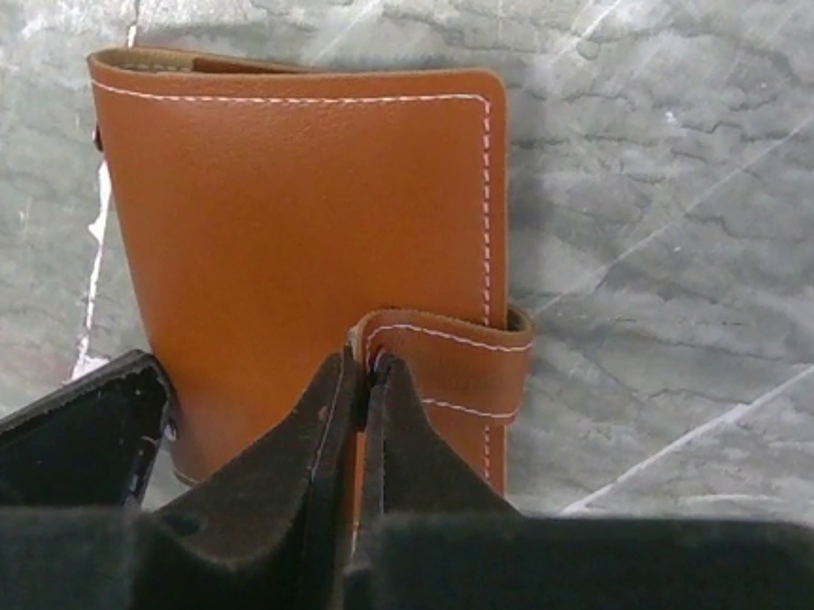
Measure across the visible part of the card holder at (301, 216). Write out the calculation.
Actual span ≈ 7.2 cm
Edges: (129, 264), (505, 277)
Span in pixels = √((505 − 129)² + (277 − 264)²) = 376 px
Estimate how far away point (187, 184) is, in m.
0.141
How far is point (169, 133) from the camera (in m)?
0.137
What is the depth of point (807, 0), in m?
0.121
